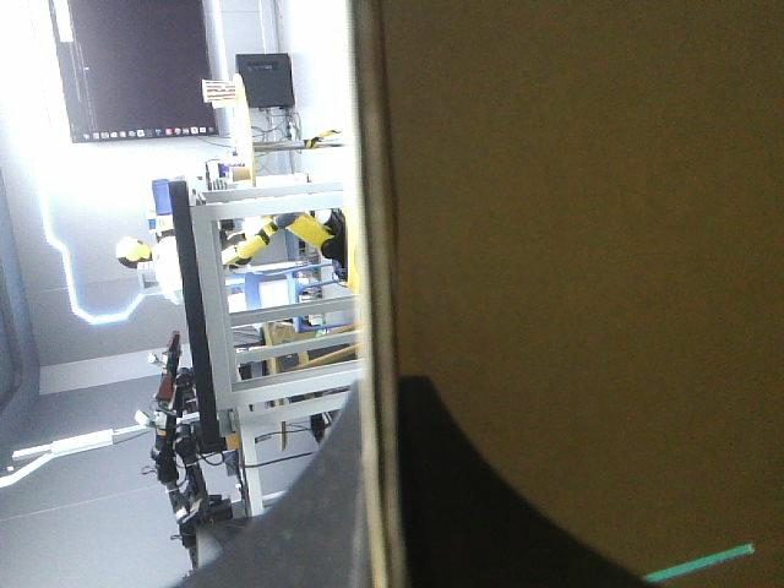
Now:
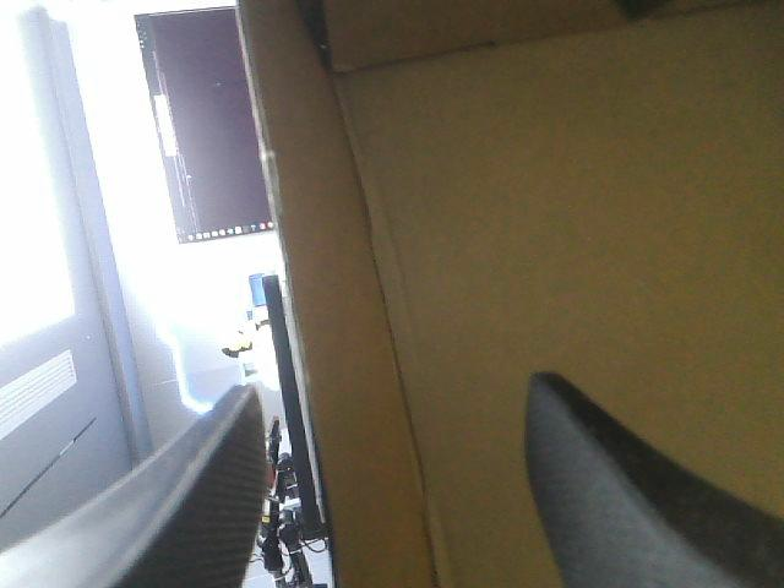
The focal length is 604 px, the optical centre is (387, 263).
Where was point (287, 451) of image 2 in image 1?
[187, 366]
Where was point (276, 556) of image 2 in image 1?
[171, 468]
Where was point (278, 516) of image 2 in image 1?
[175, 429]
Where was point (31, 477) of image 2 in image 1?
out of view
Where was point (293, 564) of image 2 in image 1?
[188, 476]
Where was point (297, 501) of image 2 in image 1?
[195, 415]
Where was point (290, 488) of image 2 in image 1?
[189, 402]
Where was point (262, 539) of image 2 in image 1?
[157, 452]
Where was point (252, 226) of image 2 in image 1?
[157, 130]
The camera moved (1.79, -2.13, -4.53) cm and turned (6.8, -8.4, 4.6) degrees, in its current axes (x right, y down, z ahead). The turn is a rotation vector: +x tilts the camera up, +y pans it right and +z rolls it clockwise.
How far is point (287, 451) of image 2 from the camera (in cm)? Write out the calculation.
Same point in image 1: (187, 366)
Lens distortion: small
With the camera's turn undone = (187, 366) rotated by (-6.8, 8.4, -4.6) degrees = (289, 449)
Shift in x = 289 - 287 = 2 px, too small to triangulate
Estimated depth ≈ 216.6 cm
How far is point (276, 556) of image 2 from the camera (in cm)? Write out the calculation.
Same point in image 1: (171, 468)
Lens distortion: small
With the camera's turn undone = (171, 468) rotated by (-6.8, 8.4, -4.6) degrees = (278, 555)
Shift in x = 278 - 276 = 2 px, too small to triangulate
Estimated depth ≈ 180.1 cm
